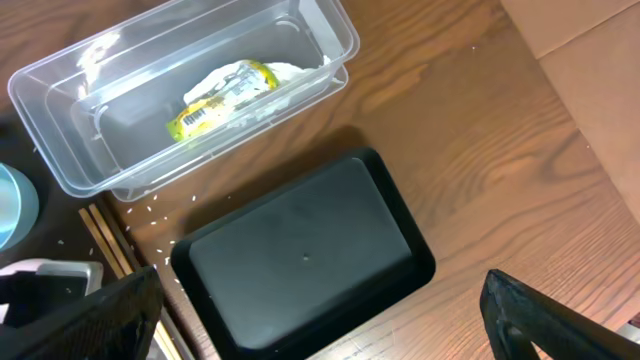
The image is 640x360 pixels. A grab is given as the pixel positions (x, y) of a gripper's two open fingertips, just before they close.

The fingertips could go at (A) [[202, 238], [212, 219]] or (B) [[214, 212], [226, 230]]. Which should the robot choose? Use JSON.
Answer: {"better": "B", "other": "finger_hits_object"}

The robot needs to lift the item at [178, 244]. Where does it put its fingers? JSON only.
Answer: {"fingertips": [[201, 220], [212, 237]]}

